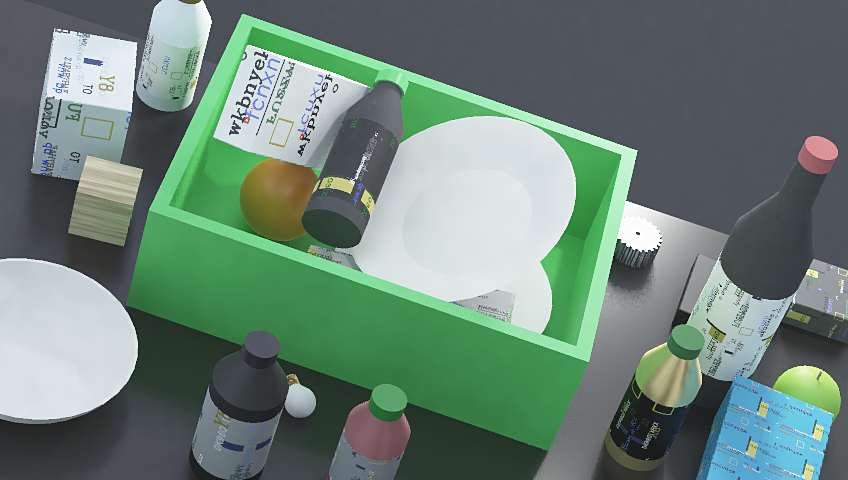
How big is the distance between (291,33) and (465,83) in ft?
5.50

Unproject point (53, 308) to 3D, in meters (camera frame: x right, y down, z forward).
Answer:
(-0.323, 0.060, 1.993)

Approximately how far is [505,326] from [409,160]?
22.3 cm

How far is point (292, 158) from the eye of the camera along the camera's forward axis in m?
2.04

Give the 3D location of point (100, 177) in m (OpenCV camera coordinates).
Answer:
(-0.293, -0.057, 2.071)

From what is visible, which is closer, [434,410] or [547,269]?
[434,410]

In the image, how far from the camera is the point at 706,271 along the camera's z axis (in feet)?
7.34

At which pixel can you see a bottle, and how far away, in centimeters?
(357, 164), 203.0 centimeters

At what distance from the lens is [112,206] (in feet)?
6.75

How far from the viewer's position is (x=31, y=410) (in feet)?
6.30

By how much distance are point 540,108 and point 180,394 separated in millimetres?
1943

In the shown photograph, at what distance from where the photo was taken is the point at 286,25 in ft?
12.57

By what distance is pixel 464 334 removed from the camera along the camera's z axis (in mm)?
1975

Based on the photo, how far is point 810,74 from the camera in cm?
411.6

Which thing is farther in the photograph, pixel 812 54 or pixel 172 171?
pixel 812 54

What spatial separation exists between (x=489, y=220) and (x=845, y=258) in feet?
6.00

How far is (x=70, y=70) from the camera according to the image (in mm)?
2098

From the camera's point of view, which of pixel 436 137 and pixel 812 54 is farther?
pixel 812 54
